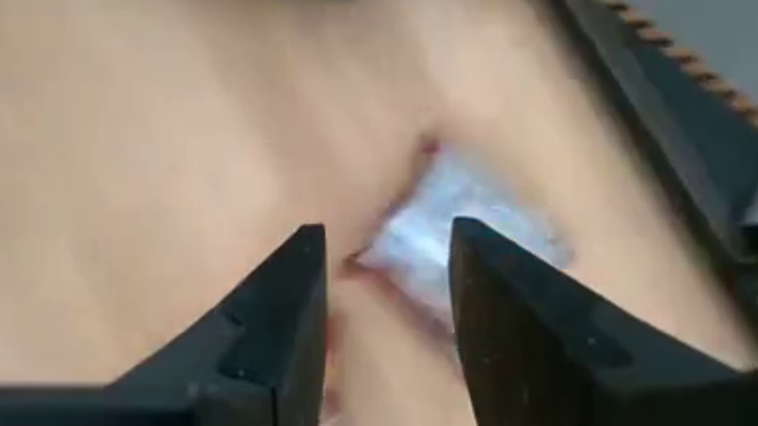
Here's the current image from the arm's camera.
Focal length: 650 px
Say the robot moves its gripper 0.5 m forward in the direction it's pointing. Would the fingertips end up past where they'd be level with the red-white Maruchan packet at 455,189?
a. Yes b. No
a

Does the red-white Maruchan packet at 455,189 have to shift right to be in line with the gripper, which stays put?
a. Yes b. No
b

